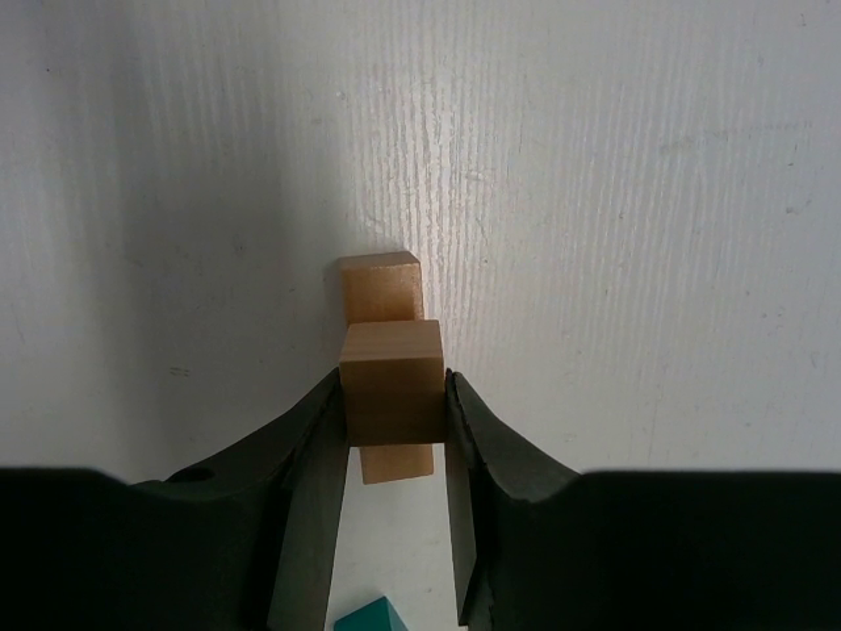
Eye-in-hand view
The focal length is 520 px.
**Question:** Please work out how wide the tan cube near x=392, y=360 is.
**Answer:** 0.025 m

